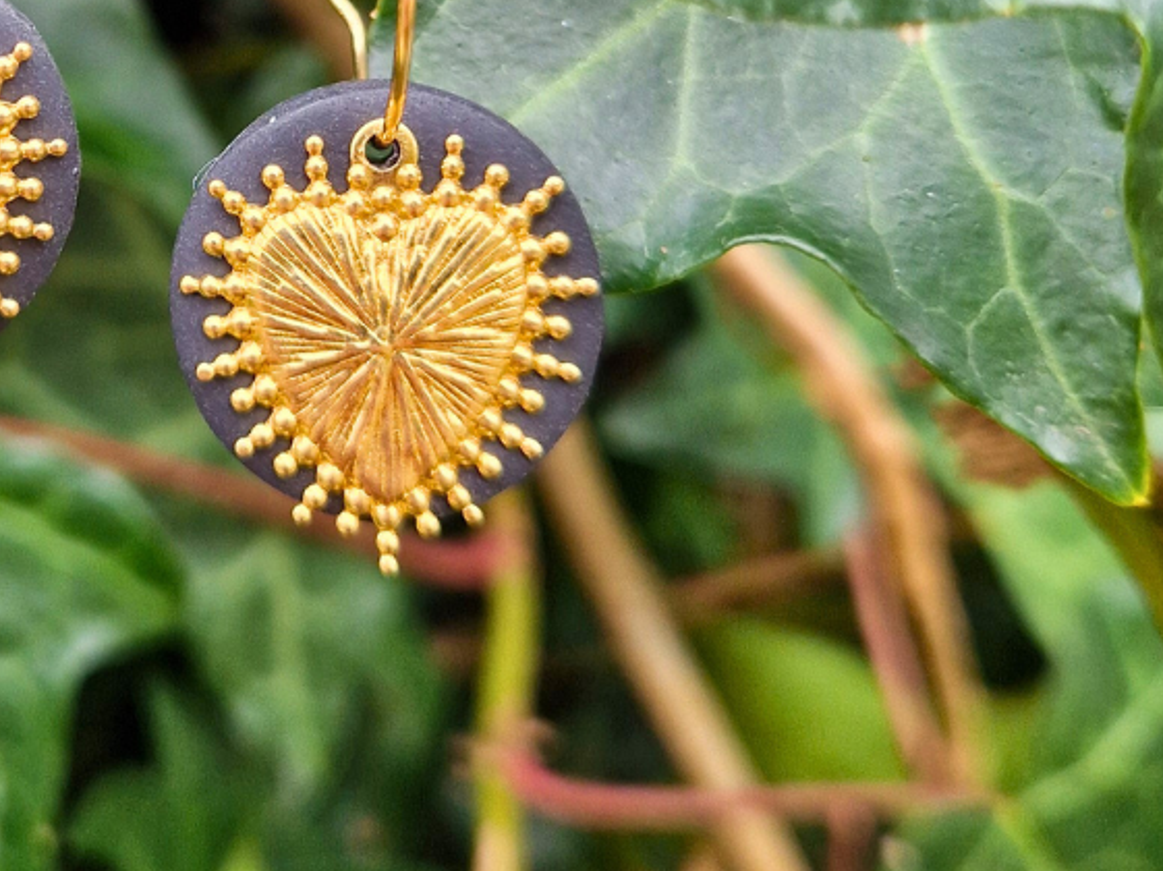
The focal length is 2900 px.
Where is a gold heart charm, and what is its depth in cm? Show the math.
Pixel: (388, 330)
Opposite edges: (330, 94), (396, 569)
Span in pixels = √((396 - 330)² + (569 - 94)²) = 480 px
True span ≈ 2.0 cm
Distance = focal length · true span / span in pixels = 2900 · 2.0 / 480 = 12.1 cm
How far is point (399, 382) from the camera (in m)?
0.119
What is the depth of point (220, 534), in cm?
17.1
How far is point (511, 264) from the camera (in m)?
0.118
